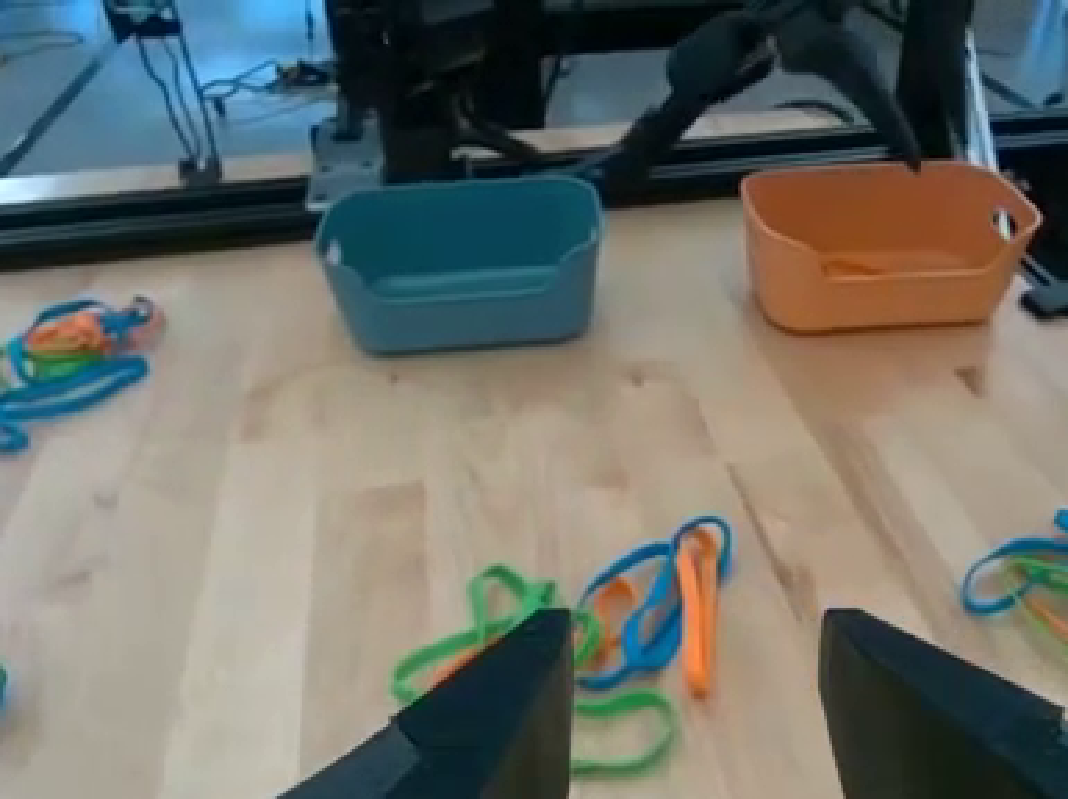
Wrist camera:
Relative to the orange basket at 877,248, which way is the teal basket at 459,262 in the photo: right or left?
left
Is the orange basket at 877,248 narrow enough to fit in a gripper that opens to 9 cm? Write 1 for yes and 0 for no.
0
Would you say the teal basket at 459,262 is wider than 7 cm? Write 1 for yes and 0 for no.
1
